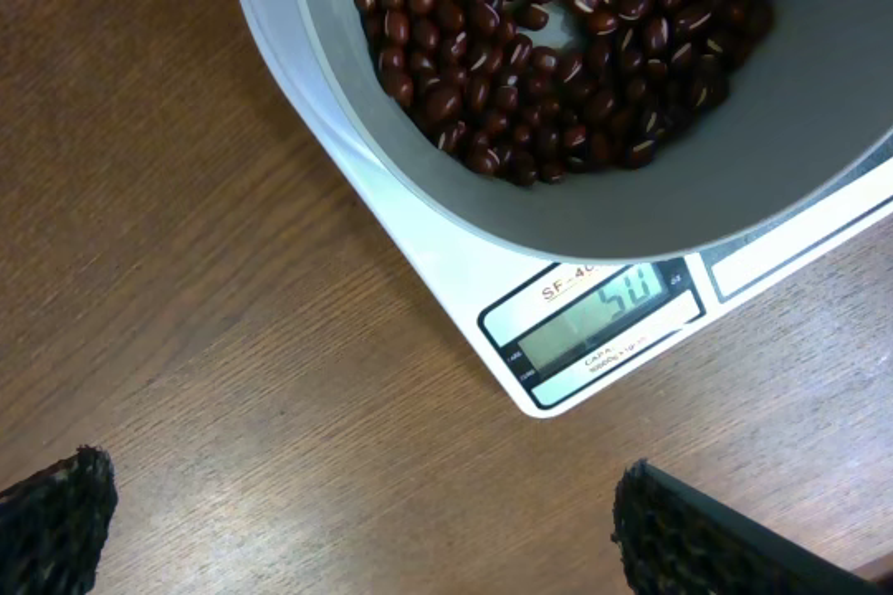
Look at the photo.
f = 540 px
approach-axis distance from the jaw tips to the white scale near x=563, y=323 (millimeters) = 91
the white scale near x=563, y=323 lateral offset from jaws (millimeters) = right by 65
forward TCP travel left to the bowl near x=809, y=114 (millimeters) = 38
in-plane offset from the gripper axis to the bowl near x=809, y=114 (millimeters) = right by 85, up by 59
